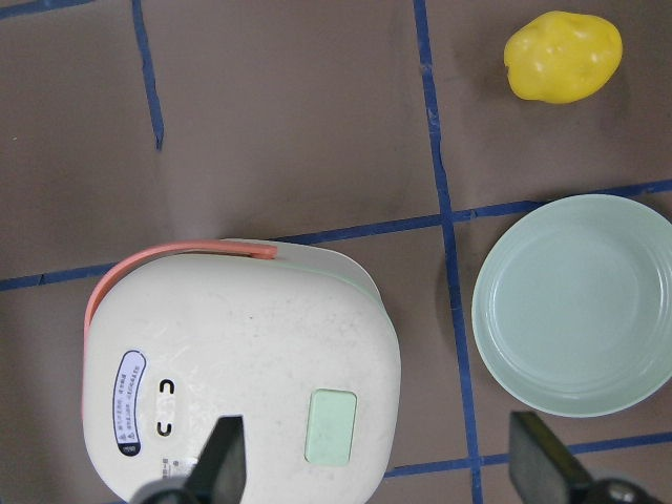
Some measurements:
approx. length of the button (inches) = 1.8
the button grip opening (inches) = 1.0
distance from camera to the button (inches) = 10.9
